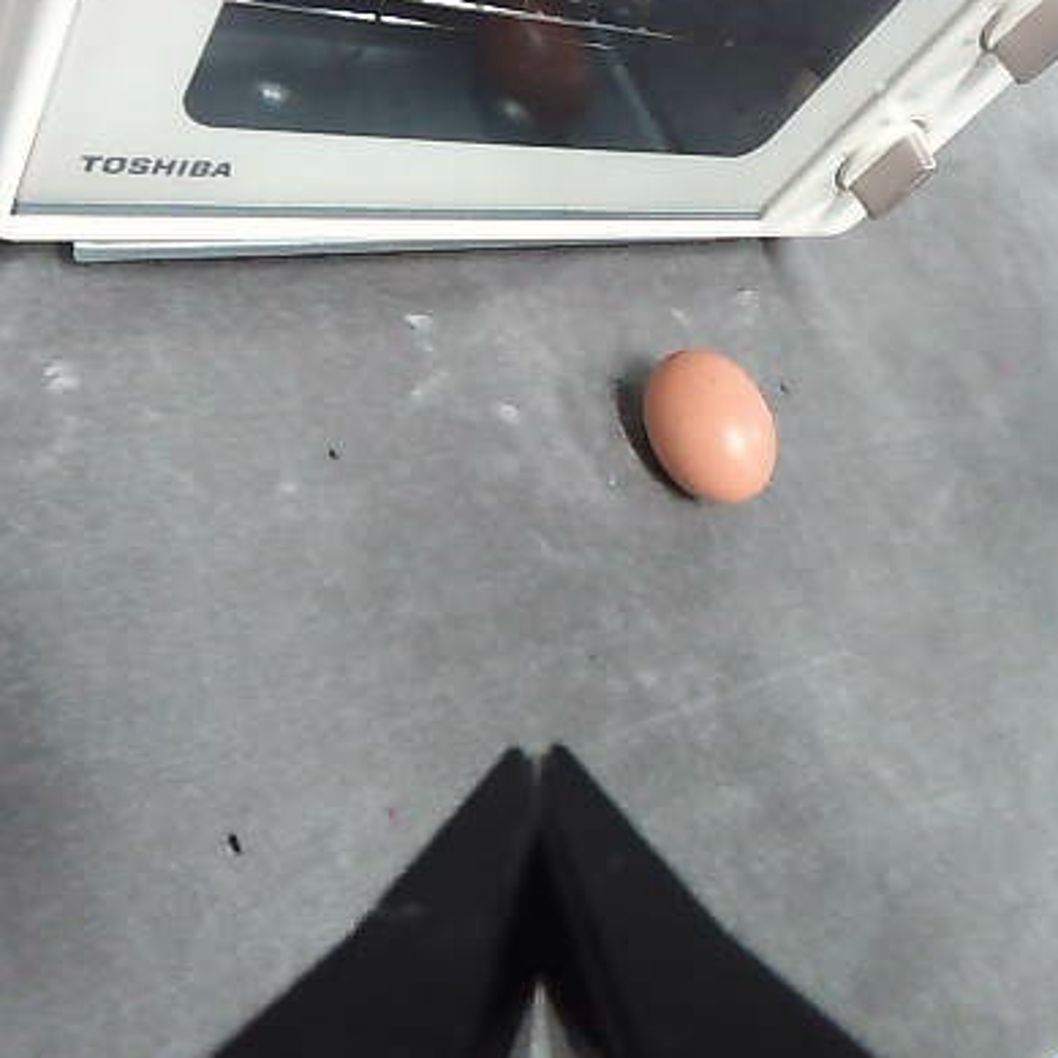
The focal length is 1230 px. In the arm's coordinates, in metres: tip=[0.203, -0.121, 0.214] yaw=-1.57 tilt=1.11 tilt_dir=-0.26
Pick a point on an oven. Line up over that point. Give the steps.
Oven: at (31, 20)
Going straight down, the gripper lands: below the image
Offset right in the image: about -0.084 m
Offset up in the image: about 0.195 m
Image right, in the arm's axes = (cos(yaw), sin(yaw)) = (cos(-1.57), sin(-1.57)) = (0.001, -1.000)
Image up, in the arm's axes = (-sin(yaw), cos(yaw)) = (1.000, 0.001)
Move = offset right * image right + offset up * image up = -0.084 * (0.001, -1.000) + 0.195 * (1.000, 0.001) = (0.195, 0.084) m
Goal = tip + move = (0.203, -0.121) + (0.195, 0.084) = (0.398, -0.037) m
Distance to move = sqrt(0.195^2 + 0.084^2) = 0.212 m
Lined up already (within 0.02 m)? 0.212 >= 0.02, so no
